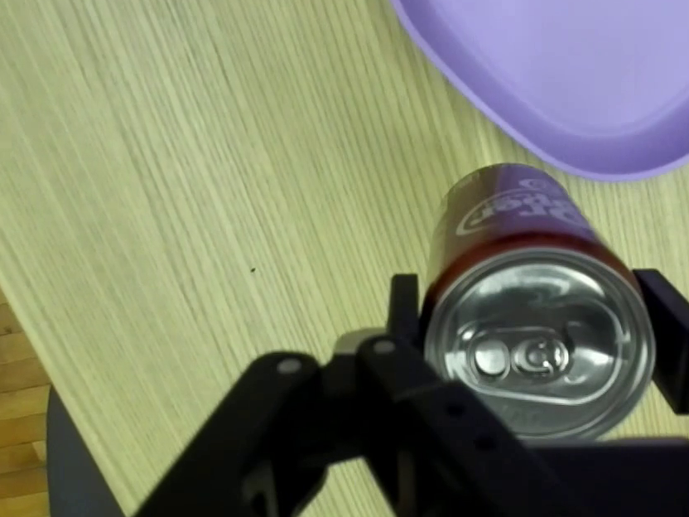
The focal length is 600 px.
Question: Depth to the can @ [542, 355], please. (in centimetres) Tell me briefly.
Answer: The depth is 13.9 centimetres.

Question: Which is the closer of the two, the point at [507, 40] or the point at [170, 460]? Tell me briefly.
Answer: It's the point at [507, 40].

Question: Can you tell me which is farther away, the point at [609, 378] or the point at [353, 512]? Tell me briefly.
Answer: the point at [353, 512]

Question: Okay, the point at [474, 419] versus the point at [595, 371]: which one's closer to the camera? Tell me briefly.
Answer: The point at [474, 419] is closer to the camera.

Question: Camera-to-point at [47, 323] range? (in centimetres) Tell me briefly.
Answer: Around 35.6 centimetres.

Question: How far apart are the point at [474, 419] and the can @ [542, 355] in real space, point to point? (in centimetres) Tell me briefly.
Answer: Around 5.7 centimetres, point to point.

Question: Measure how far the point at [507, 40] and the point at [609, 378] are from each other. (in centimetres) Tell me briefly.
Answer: Estimated: 18.9 centimetres.

